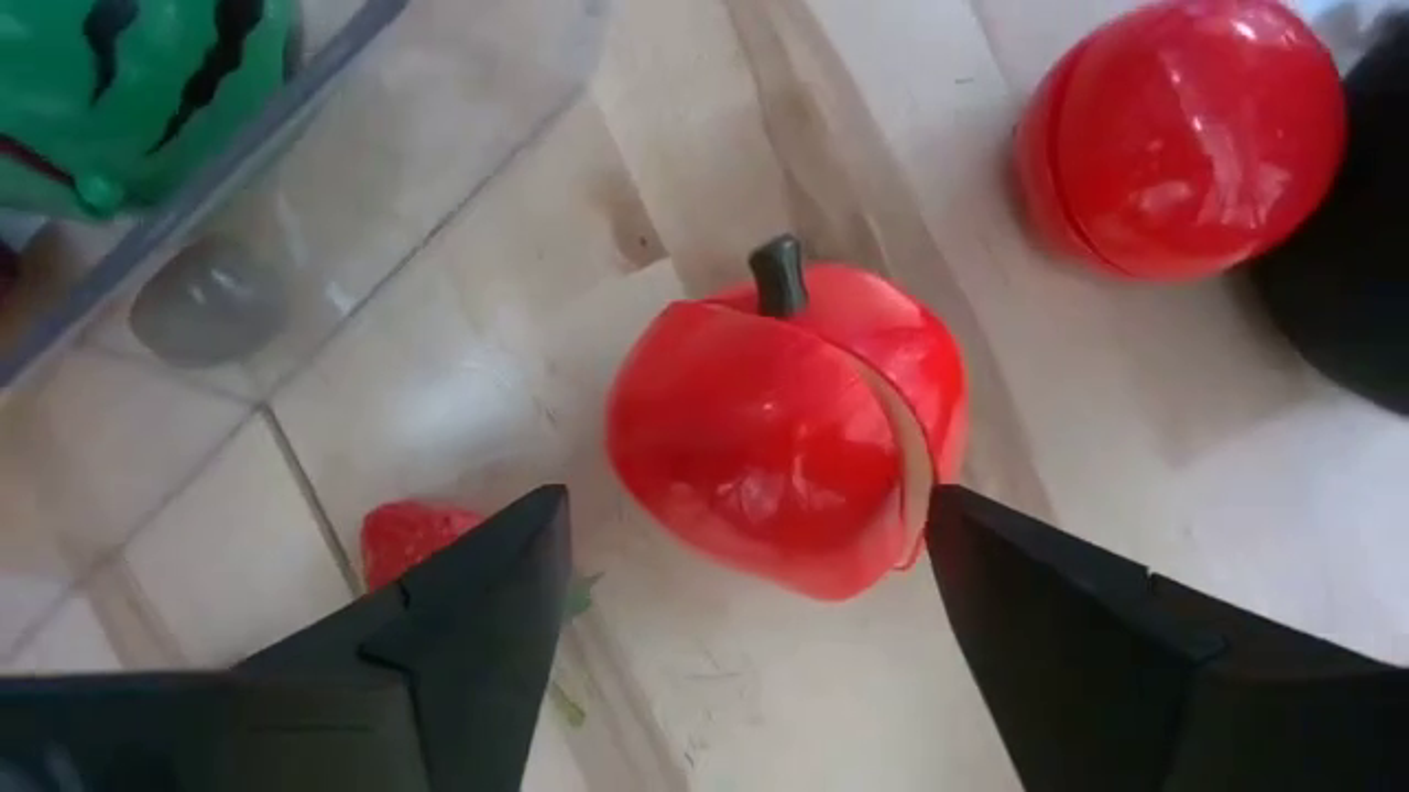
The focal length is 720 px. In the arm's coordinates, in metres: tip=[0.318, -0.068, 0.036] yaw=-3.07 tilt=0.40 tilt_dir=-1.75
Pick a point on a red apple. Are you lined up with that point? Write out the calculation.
Red apple: at (782, 443)
Spot straight below the gripper: (771, 516)
Gap right in the image ≈ 0.001 m
Gap up in the image ≈ 0.011 m
Image right, in the arm's axes = (cos(yaw), sin(yaw)) = (cos(-3.07), sin(-3.07)) = (-0.997, -0.072)
Image up, in the arm's axes = (-sin(yaw), cos(yaw)) = (0.072, -0.997)
Move = gap right · image right + gap up · image up = 0.001 · (-0.997, -0.072) + 0.011 · (0.072, -0.997) = (0.000, -0.011) m
Target = tip + move = (0.318, -0.068) + (0.000, -0.011) = (0.318, -0.079) m
Length of the move = √(0.000² + (-0.011)²) = 0.011 m
Lined up (within 0.02 m)? 0.011 < 0.02, so yes
